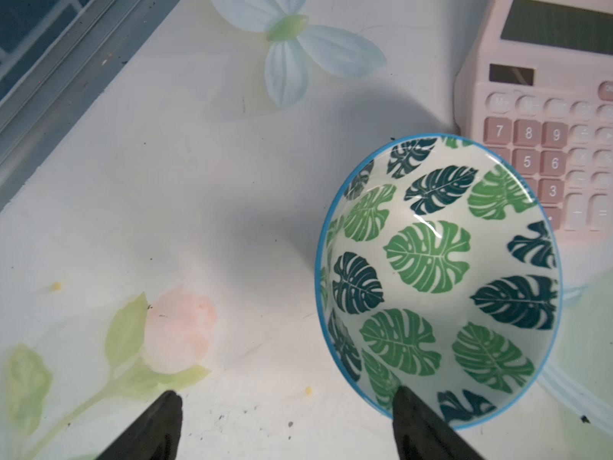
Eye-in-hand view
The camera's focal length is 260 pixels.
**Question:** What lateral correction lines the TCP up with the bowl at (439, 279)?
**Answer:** Right: 95 millimetres.

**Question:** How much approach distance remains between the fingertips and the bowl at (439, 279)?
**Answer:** 71 millimetres.

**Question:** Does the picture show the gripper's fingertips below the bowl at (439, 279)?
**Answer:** Yes.

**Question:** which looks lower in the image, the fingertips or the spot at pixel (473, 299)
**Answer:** The fingertips.

